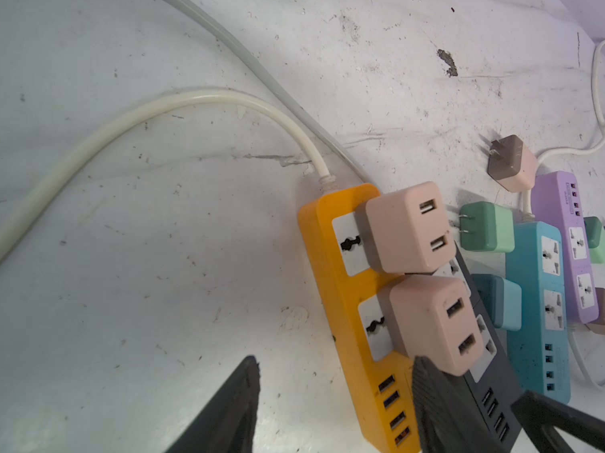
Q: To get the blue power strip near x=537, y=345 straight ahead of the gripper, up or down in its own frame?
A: The gripper should go down.
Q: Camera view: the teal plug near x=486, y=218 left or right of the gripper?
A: That's right.
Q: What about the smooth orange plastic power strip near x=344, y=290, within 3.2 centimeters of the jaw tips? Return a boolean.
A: False
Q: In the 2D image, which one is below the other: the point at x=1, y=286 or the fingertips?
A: In the 2D image, the fingertips are below the point at x=1, y=286.
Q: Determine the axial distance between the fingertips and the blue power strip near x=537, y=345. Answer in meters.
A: Around 0.108 meters to go.
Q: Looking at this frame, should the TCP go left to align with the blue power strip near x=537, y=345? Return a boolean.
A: False
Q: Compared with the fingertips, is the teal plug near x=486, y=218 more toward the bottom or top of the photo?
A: The teal plug near x=486, y=218 is closer to the top edge than the fingertips.
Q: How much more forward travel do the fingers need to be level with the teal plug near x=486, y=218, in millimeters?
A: 149 millimeters in the pointing direction.
